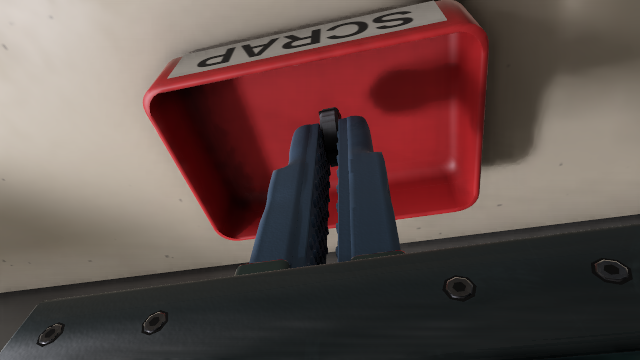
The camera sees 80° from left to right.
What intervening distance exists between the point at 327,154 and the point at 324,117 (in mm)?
14

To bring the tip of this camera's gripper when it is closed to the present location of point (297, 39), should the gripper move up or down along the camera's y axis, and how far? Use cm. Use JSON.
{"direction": "up", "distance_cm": 3.9}

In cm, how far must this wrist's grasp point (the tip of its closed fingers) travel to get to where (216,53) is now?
6.0

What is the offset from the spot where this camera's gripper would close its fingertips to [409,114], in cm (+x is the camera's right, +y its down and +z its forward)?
(3.7, -1.6, 2.9)

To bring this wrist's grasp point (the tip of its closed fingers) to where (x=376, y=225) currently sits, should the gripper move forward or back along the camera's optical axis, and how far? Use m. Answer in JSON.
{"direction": "back", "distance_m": 0.061}

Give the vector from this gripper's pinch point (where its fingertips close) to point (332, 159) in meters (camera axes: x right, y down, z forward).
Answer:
(-0.001, 0.007, -0.004)

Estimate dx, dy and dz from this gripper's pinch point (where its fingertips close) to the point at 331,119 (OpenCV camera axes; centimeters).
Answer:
(-0.1, -0.8, -0.7)

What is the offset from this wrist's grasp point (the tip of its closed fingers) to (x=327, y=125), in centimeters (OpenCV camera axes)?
(-0.3, -0.6, -0.7)

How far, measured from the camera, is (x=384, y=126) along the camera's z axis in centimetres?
18.5

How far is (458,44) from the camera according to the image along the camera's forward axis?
0.156 metres

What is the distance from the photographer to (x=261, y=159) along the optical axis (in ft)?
0.656

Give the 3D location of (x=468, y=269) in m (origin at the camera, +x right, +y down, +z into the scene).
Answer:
(0.023, 0.014, 0.060)

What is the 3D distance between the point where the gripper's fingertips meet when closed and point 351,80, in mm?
36

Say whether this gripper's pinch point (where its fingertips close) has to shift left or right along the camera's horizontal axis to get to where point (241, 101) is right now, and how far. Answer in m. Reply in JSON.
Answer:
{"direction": "left", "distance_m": 0.042}

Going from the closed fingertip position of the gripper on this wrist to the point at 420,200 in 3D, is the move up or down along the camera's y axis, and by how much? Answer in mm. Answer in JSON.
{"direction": "down", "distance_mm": 25}

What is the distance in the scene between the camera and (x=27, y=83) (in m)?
0.179

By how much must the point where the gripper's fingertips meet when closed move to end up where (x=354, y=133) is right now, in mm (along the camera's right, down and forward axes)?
(6, -1, -20)

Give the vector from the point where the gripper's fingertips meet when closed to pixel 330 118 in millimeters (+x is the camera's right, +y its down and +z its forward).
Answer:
(-2, -8, -6)
